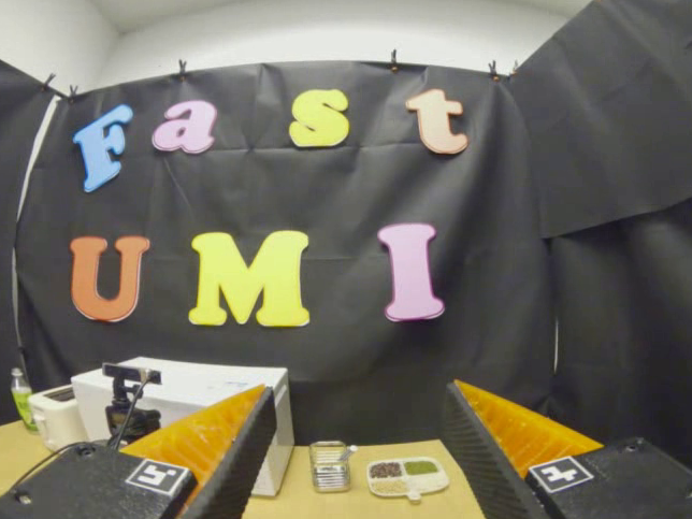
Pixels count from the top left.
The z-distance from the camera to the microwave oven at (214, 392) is 21.2in.
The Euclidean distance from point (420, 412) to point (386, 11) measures 73.1in.
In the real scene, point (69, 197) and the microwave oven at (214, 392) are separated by 38.1in, point to point.
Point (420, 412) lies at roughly 34.3in from the camera.
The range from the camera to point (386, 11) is 49.0in.
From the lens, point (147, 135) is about 38.7in away.
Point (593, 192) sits 29.1in from the camera.
